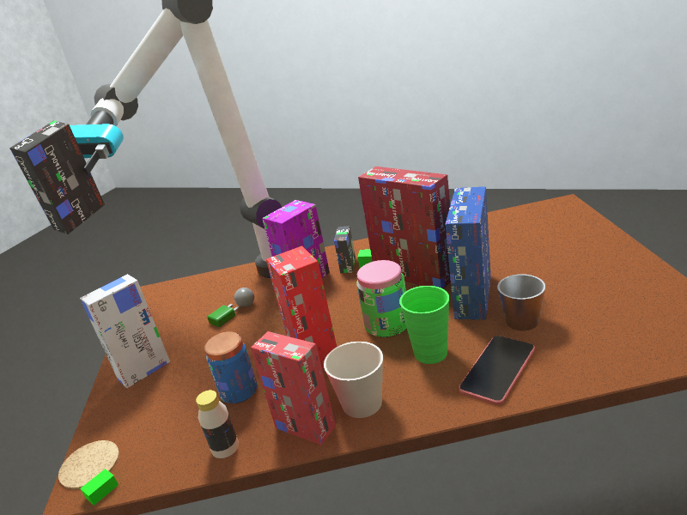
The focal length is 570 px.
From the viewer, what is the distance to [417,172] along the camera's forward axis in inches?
43.86

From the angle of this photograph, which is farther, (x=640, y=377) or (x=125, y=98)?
(x=125, y=98)

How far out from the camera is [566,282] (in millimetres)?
1104

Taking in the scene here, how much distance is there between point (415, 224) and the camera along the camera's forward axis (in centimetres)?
111.2

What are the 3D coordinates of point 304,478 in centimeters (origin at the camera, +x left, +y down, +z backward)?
(12.5, 70.8, -182.4)

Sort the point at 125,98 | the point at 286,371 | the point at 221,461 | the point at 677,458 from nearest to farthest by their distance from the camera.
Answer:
the point at 286,371
the point at 221,461
the point at 125,98
the point at 677,458

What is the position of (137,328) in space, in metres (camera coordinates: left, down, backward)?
(0.373, 0.128, -1.032)

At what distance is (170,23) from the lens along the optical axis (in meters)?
1.05

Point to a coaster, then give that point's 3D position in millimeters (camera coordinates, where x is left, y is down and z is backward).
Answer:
[88, 463], at (399, 323, -891)

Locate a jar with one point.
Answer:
(381, 298)

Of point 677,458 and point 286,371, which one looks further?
point 677,458

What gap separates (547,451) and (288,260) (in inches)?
48.89

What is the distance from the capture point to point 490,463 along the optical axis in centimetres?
175.5

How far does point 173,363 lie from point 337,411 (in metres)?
0.37

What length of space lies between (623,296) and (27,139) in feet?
3.50

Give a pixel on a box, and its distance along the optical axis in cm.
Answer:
(126,330), 101.8 cm

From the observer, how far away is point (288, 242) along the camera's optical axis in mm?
1179

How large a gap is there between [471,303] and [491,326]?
2.15 inches

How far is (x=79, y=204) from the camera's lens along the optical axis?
1.03 metres

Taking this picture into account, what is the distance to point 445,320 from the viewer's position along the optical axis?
92.7 centimetres
